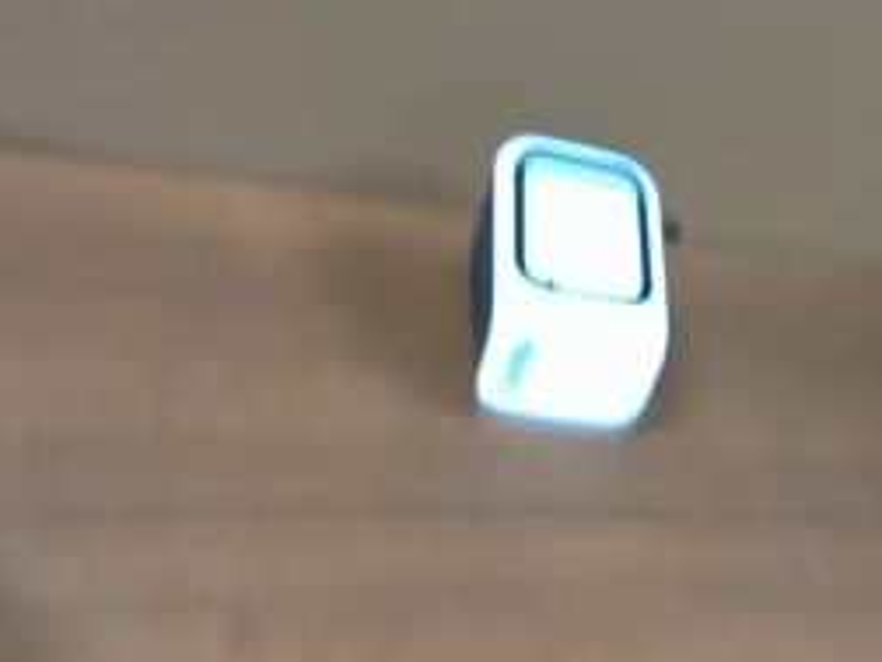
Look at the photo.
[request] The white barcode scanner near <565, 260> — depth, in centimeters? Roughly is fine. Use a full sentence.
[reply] The white barcode scanner near <565, 260> appears at a camera distance of 55 centimeters.
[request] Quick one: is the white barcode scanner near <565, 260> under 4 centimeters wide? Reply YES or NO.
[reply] NO
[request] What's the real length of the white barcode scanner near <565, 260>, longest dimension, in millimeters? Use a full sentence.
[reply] From one end to the other, the white barcode scanner near <565, 260> is roughly 143 millimeters.
